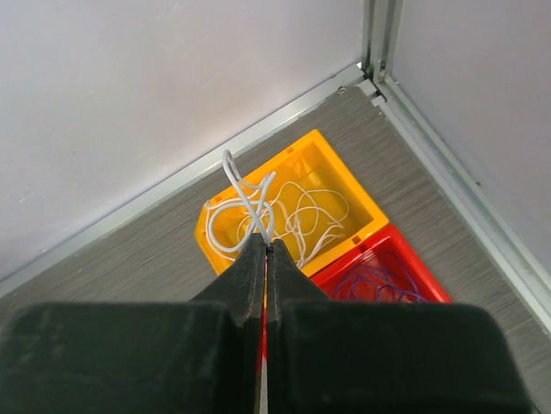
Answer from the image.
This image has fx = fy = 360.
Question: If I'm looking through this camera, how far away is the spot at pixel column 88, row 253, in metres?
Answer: The spot at pixel column 88, row 253 sits about 0.474 metres away.

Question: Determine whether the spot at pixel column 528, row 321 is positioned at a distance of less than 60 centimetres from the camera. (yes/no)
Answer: Yes.

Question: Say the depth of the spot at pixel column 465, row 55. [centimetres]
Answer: Close to 31.8 centimetres.

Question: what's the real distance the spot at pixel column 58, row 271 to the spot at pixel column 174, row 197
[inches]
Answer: 7.5 inches or so.

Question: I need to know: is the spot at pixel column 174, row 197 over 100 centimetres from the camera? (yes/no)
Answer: No.

